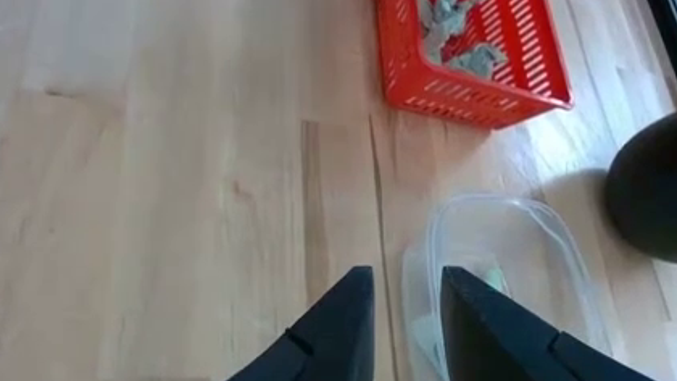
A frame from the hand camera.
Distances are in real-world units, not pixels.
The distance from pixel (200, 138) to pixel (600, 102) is 33.4 cm.
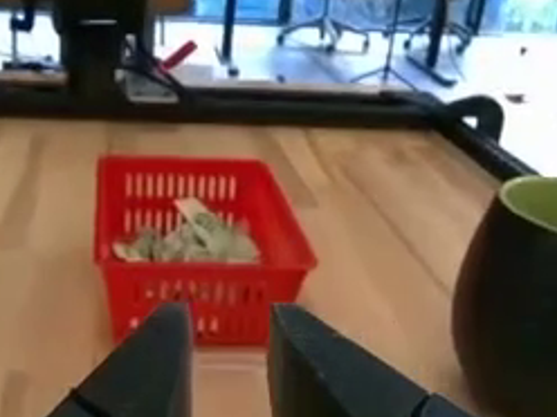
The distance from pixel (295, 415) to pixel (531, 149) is 364.2 cm.
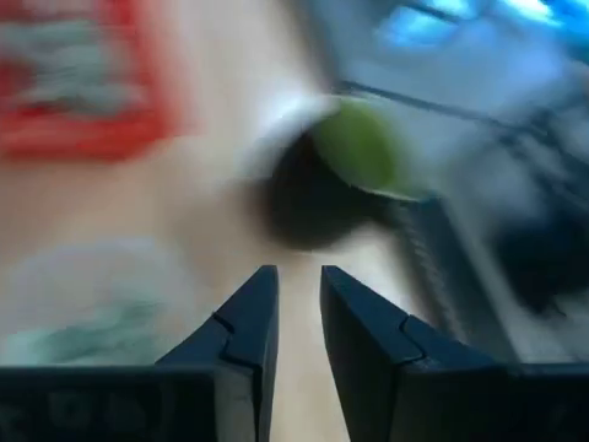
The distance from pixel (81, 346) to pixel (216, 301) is 8.6 cm.
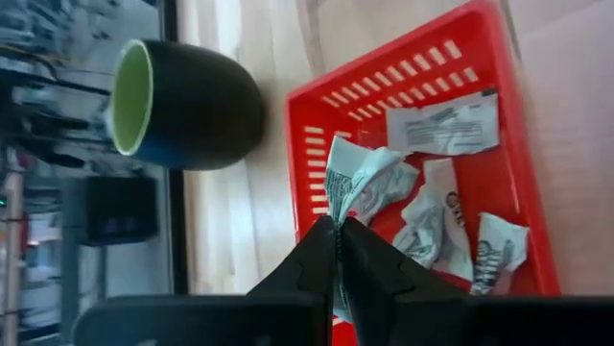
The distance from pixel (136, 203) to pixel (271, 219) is 239.8 cm.
